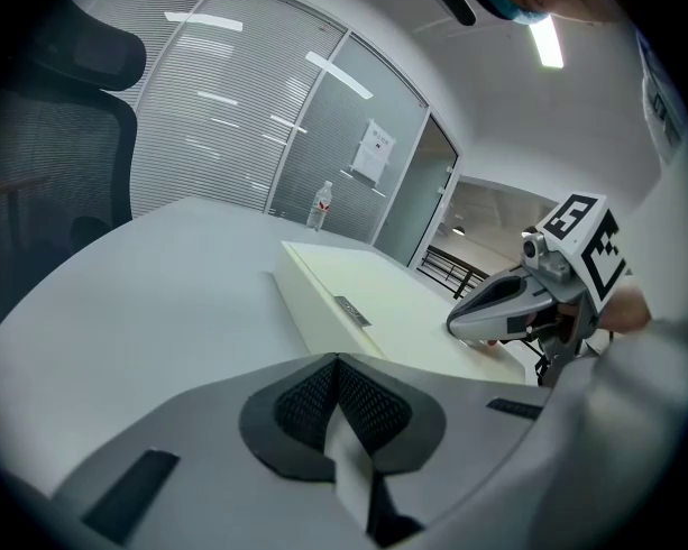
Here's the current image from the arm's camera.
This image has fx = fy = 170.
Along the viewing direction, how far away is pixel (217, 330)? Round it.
12 cm
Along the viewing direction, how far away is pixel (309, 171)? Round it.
101 cm
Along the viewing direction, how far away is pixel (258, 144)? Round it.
77 cm
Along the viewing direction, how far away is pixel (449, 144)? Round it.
151 cm
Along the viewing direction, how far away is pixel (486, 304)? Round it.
14 cm
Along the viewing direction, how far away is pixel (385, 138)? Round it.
111 cm
